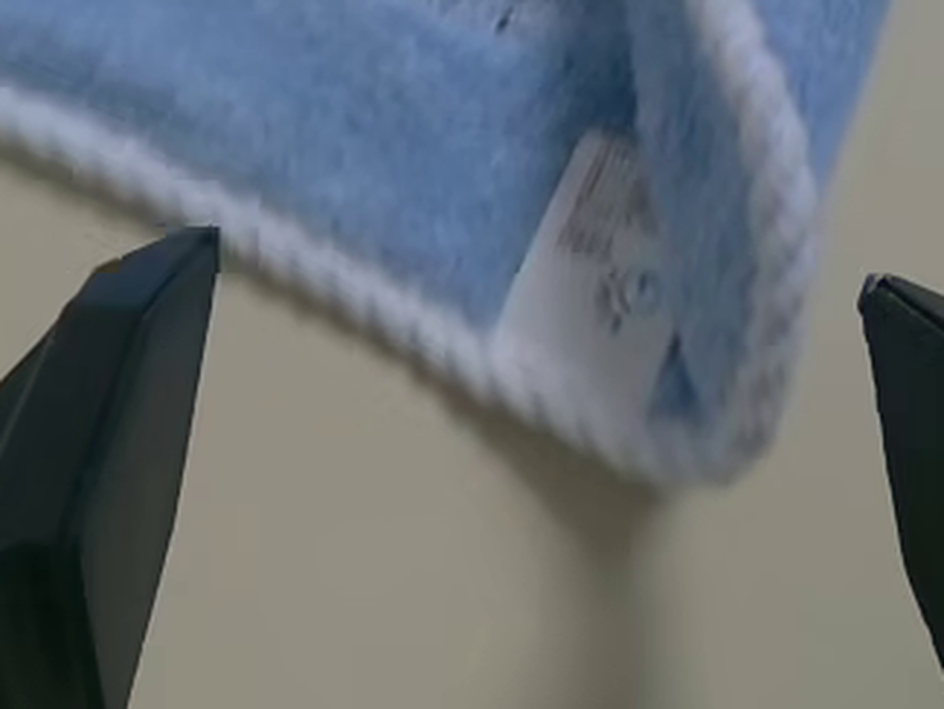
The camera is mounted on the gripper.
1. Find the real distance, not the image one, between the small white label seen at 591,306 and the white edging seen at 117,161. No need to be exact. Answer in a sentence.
The white edging seen at 117,161 lies at a distance from the small white label seen at 591,306 of about 3 inches.
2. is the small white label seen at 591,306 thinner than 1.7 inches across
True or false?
true
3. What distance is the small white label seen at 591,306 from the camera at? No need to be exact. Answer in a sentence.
In this image, the depth of the small white label seen at 591,306 is roughly 6 inches.
